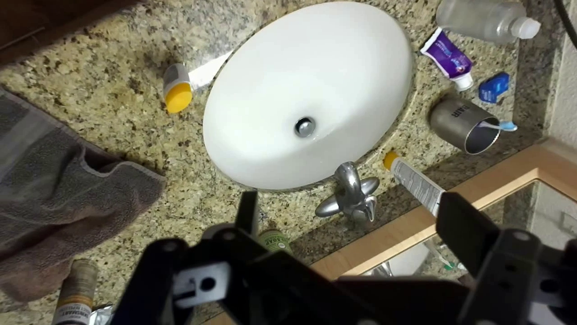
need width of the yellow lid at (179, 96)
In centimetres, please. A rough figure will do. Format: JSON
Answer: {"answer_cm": 3}
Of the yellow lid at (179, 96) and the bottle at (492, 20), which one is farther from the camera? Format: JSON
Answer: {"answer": "bottle"}
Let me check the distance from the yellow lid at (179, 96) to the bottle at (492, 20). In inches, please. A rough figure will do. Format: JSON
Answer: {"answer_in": 18}
